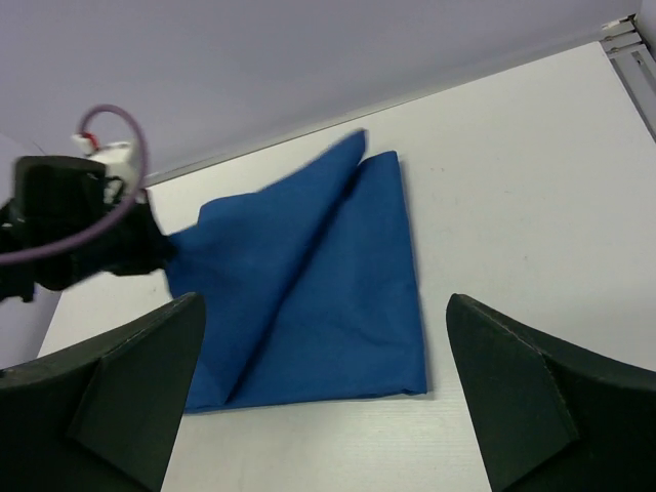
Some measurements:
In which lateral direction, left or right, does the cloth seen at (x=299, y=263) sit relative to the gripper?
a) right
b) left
b) left
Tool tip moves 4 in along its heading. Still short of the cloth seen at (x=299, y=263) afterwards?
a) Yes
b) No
a) Yes
